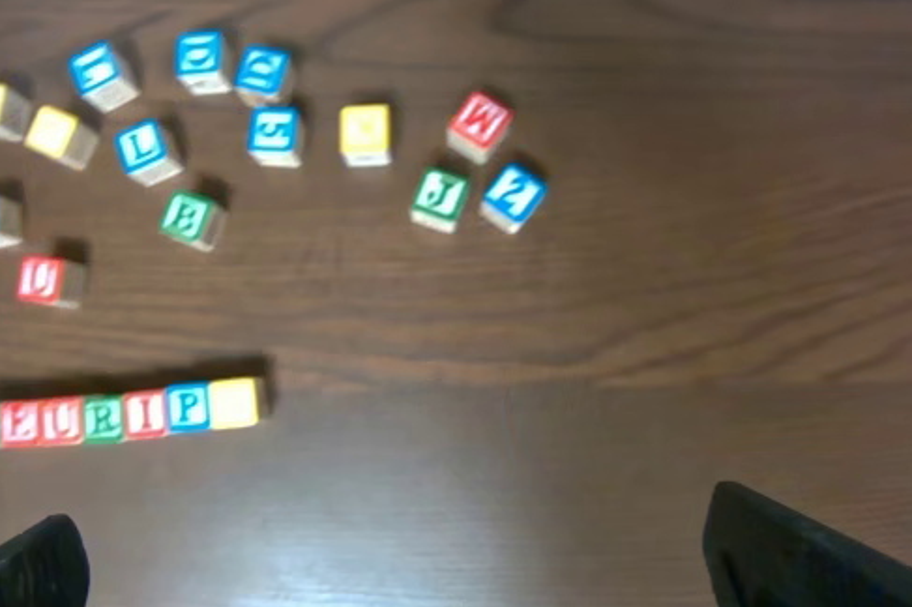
> A crop window starts centred on the image; to bring it closer to the yellow cube at (235, 394), should it slide right or left?
left
> If a gradient fades the image to black at its bottom edge, which of the yellow-faced cube at (364, 117) or the yellow cube at (235, 394) would be dimmed more?
the yellow cube
> Measuring distance in pixels from the image's bottom edge, which of the yellow-faced cube at (364, 117) or the yellow cube at (235, 394) is farther?
the yellow-faced cube
